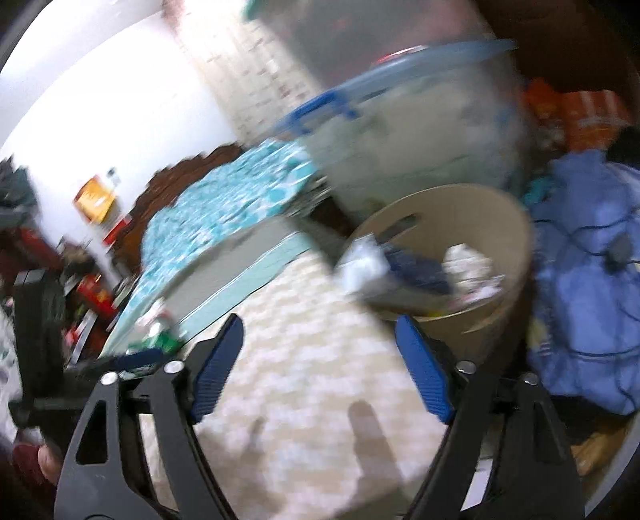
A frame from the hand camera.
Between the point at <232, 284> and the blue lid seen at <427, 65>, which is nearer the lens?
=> That would be the blue lid seen at <427, 65>.
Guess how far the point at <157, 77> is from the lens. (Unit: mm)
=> Looks like 1643 mm.
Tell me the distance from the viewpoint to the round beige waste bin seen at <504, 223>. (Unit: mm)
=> That's 220 mm.
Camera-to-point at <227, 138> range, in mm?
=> Estimated at 2235 mm.
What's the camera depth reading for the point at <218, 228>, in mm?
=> Roughly 744 mm.
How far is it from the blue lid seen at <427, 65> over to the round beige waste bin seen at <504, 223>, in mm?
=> Around 198 mm.
